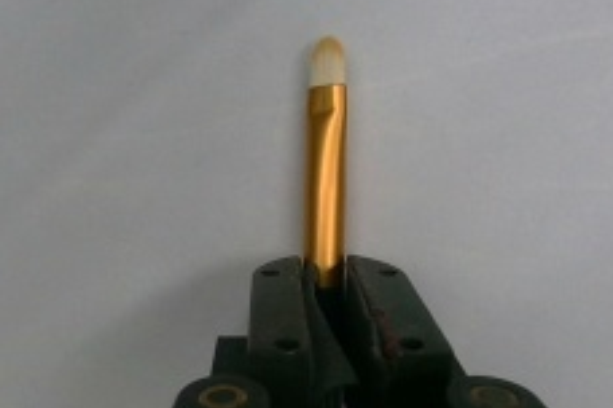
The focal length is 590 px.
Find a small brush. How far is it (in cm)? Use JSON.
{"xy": [323, 170], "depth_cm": 10.3}
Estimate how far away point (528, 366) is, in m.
0.108
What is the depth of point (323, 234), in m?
0.104
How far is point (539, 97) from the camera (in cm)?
10.5
